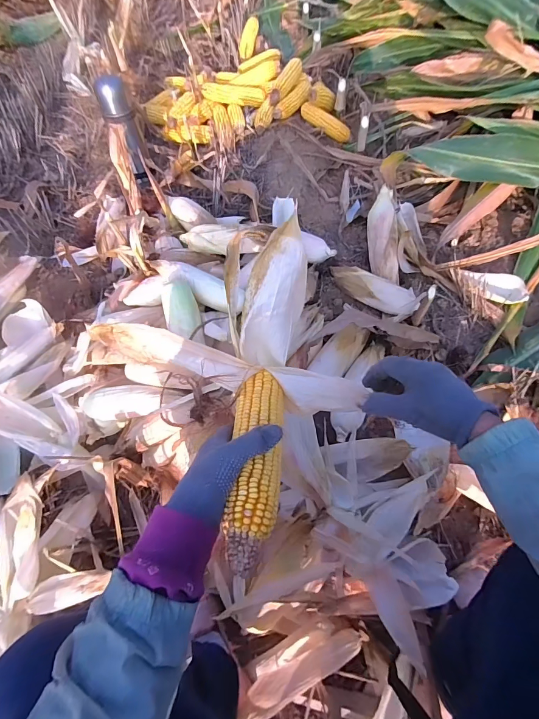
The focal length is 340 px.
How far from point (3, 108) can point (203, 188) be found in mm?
850

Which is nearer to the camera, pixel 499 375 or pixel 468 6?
pixel 499 375

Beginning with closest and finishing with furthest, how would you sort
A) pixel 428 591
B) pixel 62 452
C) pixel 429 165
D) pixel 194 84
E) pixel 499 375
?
pixel 428 591
pixel 62 452
pixel 499 375
pixel 429 165
pixel 194 84

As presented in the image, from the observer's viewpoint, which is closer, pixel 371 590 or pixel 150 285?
pixel 371 590

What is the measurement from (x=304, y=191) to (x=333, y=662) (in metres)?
1.10

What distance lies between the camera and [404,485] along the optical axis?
25.44 inches

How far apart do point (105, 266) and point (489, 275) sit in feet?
3.40

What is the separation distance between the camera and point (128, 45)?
1480 mm

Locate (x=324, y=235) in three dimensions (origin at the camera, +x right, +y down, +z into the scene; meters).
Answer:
(0.159, -0.359, 0.991)

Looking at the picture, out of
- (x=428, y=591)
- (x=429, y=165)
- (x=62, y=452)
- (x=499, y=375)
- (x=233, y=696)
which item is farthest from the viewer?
(x=429, y=165)

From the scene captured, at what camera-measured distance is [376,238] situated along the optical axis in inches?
33.98

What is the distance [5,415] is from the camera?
702mm

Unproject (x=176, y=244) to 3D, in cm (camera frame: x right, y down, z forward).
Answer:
(-24.0, -29.8, 88.8)

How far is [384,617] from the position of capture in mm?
520

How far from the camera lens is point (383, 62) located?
132.5cm

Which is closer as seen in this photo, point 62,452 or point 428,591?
point 428,591

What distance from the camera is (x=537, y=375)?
0.75m

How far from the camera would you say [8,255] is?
36.64 inches

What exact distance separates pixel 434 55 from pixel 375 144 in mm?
473

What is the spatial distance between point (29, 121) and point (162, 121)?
1.684 ft

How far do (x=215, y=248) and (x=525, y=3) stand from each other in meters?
1.16

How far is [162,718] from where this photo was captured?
0.24 m

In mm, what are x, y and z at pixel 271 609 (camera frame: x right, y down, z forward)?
(3, 399, 547)
